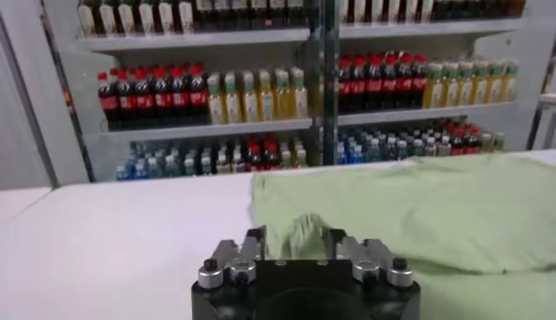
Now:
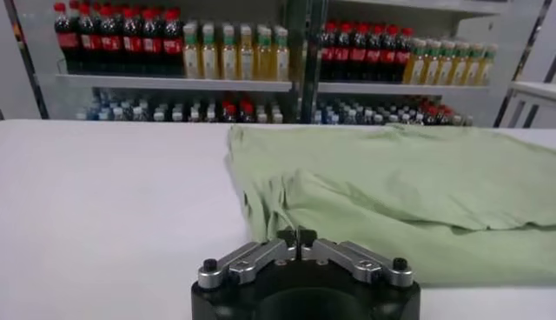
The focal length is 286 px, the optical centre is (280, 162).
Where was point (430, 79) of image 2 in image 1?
[451, 101]
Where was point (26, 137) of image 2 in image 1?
[79, 203]
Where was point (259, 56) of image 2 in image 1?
[278, 98]
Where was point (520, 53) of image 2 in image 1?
[545, 64]
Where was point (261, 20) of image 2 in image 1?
[277, 63]
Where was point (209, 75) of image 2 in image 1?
[233, 119]
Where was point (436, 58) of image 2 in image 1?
[455, 80]
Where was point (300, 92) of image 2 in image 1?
[320, 128]
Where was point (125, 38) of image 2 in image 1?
[157, 96]
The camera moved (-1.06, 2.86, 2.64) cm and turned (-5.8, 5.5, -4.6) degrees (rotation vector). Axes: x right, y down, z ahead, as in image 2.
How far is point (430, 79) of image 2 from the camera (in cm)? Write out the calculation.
Same point in image 1: (451, 101)
Lens distortion: small
With the camera's turn undone = (451, 101) rotated by (5.8, -5.5, 4.6) degrees = (424, 87)
Parallax in y = 87 - 79 = 8 px, too small to triangulate
Estimated depth ≈ 131.9 cm
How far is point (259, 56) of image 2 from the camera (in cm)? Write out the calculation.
Same point in image 1: (278, 98)
Lens distortion: small
With the camera's turn undone = (278, 98) rotated by (5.8, -5.5, 4.6) degrees = (257, 65)
Parallax in y = 65 - 56 = 9 px, too small to triangulate
Estimated depth ≈ 115.6 cm
